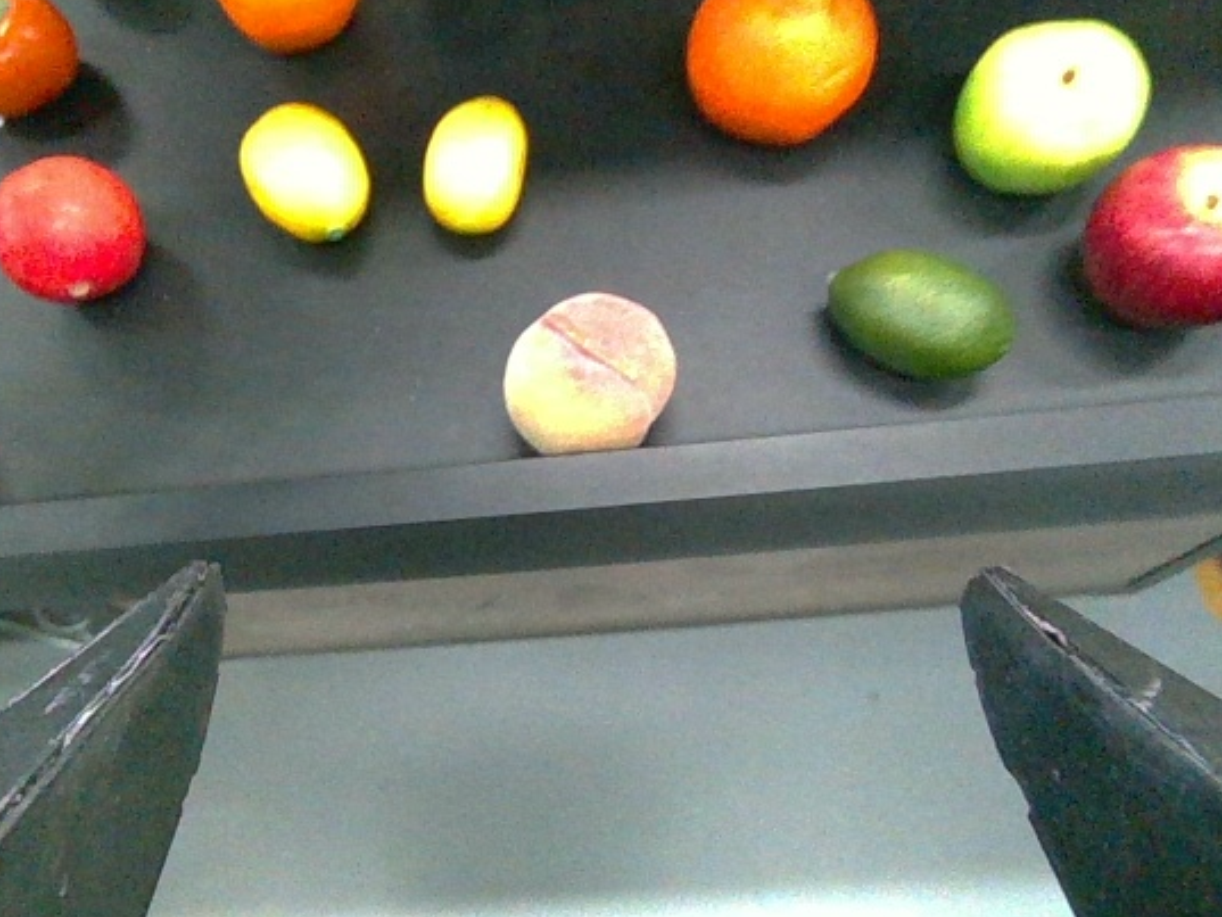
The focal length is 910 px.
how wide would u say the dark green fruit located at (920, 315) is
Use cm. 5.7 centimetres
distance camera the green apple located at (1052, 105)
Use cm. 41.9 centimetres
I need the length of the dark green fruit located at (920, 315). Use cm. 8.0 centimetres
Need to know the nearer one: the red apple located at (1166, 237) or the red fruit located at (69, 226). The red apple
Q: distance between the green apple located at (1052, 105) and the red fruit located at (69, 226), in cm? 48.0 centimetres
